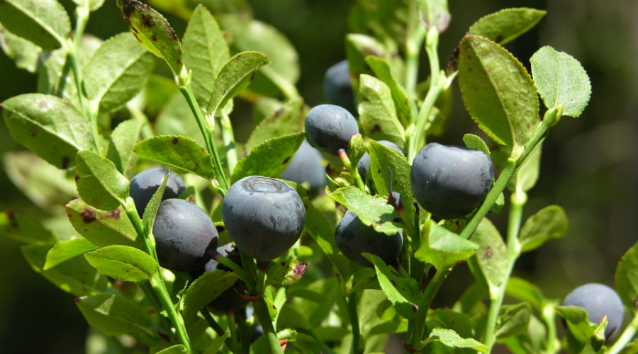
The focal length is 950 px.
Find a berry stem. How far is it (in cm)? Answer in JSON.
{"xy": [510, 262], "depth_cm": 11.8}
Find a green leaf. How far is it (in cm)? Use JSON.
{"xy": [497, 91], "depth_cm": 9.0}
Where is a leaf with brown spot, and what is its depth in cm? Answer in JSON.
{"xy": [177, 154], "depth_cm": 9.4}
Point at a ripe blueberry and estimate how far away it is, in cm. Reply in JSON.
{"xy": [263, 216], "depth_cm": 8.9}
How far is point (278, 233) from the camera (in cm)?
8.9
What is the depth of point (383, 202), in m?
0.089
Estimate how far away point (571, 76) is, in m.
0.092
